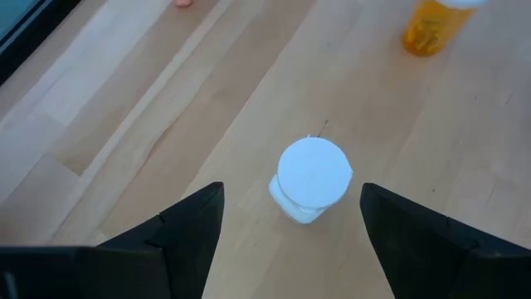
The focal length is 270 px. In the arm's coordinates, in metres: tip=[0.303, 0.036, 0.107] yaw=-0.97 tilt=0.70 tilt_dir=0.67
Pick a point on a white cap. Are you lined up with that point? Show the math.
White cap: pixel (316, 173)
Going straight down, the gripper lands at: (290, 214)
Gap right in the image ~ 0.014 m
Gap up in the image ~ 0.020 m
Image right, in the arm's axes = (cos(yaw), sin(yaw)) = (cos(-0.97), sin(-0.97)) = (0.565, -0.825)
Image up, in the arm's axes = (-sin(yaw), cos(yaw)) = (0.825, 0.565)
Move = gap right * image right + gap up * image up = 0.014 * (0.565, -0.825) + 0.020 * (0.825, 0.565) = (0.024, 0.000) m
Target = tip + move = (0.303, 0.036) + (0.024, 0.000) = (0.327, 0.036) m
Length of the move = sqrt(0.024**2 + 0.000**2) = 0.024 m
Lined up (within 0.02 m)? 0.024 >= 0.02, so no
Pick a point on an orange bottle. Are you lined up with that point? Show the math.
Orange bottle: pixel (440, 17)
Going straight down, the gripper lands at: (290, 214)
Gap right in the image ~ 0.121 m
Gap up in the image ~ 0.150 m
Image right, in the arm's axes = (cos(yaw), sin(yaw)) = (cos(-0.97), sin(-0.97)) = (0.565, -0.825)
Image up, in the arm's axes = (-sin(yaw), cos(yaw)) = (0.825, 0.565)
Move = gap right * image right + gap up * image up = 0.121 * (0.565, -0.825) + 0.150 * (0.825, 0.565) = (0.192, -0.015) m
Target = tip + move = (0.303, 0.036) + (0.192, -0.015) = (0.495, 0.021) m
Length of the move = sqrt(0.192**2 + (-0.015)**2) = 0.193 m
Lined up (within 0.02 m)? 0.193 >= 0.02, so no
